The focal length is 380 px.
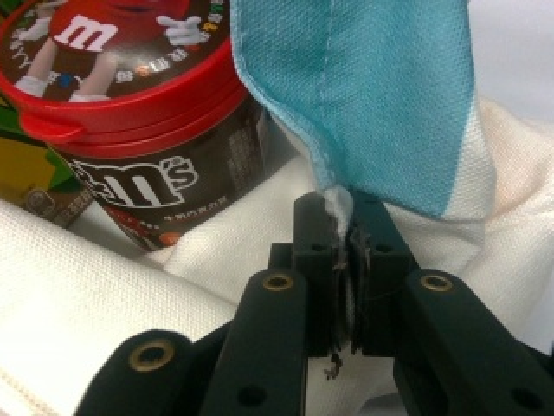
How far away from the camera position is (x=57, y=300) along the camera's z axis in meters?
0.108

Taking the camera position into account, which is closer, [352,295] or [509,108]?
[352,295]

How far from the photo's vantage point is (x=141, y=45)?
0.286 feet

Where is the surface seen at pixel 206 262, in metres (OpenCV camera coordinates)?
(-0.021, 0.016, 0.115)

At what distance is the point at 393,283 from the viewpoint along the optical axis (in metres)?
0.070

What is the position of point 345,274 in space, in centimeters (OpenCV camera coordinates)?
(1.4, 1.4, 7.6)

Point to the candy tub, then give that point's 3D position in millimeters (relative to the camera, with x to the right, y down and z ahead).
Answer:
(128,122), at (-33, -19, 85)

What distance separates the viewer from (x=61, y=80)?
84mm

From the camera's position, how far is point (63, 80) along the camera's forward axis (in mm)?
84

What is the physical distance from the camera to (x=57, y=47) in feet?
0.295

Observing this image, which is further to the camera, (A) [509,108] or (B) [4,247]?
(A) [509,108]

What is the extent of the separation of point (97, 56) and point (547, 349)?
14.9cm

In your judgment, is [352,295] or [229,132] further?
[229,132]

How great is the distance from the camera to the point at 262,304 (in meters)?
0.062

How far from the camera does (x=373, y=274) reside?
6.9 centimetres

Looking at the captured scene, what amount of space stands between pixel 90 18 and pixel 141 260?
0.076m

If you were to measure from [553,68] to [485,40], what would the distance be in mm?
39
